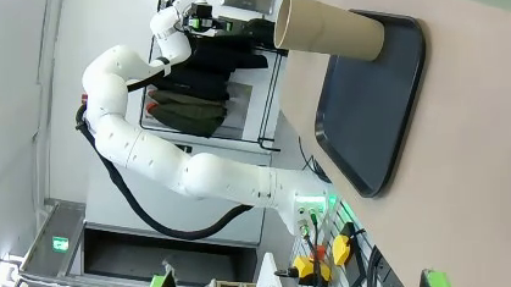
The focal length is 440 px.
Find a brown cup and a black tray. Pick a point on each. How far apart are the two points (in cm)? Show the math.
Brown cup: pixel (311, 26), depth: about 62.0 cm
Black tray: pixel (367, 97), depth: about 69.7 cm
Difference across the image: about 13.1 cm
Depth difference = 69.7 - 62.0 = 7.7 cm
Total distance = sqrt(difference across the image^2 + depth difference^2) = sqrt(13.1^2 + 7.7^2) = 15.2 cm
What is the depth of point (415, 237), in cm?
51.6
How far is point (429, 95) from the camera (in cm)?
52.7
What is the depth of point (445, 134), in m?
0.485
